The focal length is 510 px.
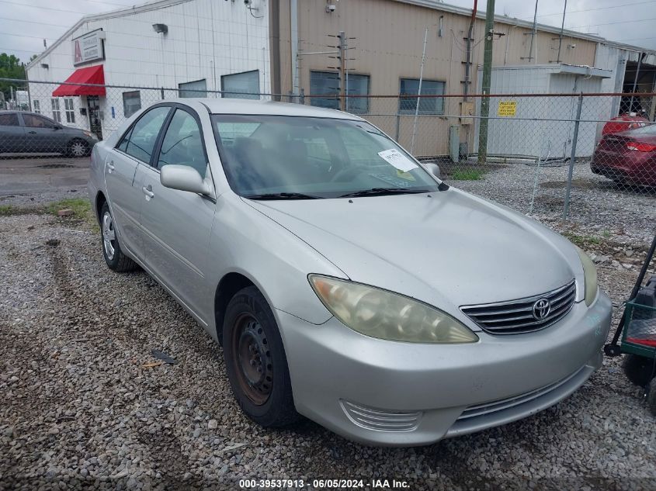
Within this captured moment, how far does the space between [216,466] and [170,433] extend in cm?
36

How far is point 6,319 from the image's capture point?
12.4 feet

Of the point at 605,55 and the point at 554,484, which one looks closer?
the point at 554,484

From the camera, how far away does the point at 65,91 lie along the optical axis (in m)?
21.3

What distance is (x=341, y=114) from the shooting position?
156 inches

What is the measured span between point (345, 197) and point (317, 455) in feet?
4.57

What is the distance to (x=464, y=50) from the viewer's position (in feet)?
53.2

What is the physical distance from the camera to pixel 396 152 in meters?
3.75

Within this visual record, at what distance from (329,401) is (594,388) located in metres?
1.83

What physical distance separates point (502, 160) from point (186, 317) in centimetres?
1306

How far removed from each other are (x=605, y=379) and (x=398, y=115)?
7.62 meters

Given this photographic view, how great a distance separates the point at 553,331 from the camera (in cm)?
226

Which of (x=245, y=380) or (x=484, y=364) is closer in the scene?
(x=484, y=364)

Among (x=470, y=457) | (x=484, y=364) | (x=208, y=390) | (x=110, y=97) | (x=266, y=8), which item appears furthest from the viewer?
(x=110, y=97)

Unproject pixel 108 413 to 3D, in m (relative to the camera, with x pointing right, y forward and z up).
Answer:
(-1.15, 2.68, -0.88)

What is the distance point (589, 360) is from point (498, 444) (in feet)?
2.02

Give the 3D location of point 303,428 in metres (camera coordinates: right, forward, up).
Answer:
(-0.12, 2.53, -0.90)

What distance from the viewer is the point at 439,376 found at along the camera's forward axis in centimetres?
195

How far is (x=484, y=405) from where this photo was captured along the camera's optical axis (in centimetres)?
210

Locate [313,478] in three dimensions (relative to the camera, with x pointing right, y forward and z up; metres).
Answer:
(-0.06, 2.25, -1.02)

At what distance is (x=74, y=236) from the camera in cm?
614

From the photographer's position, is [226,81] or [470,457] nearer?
[470,457]

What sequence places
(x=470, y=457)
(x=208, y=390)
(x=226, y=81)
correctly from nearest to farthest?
(x=470, y=457) < (x=208, y=390) < (x=226, y=81)
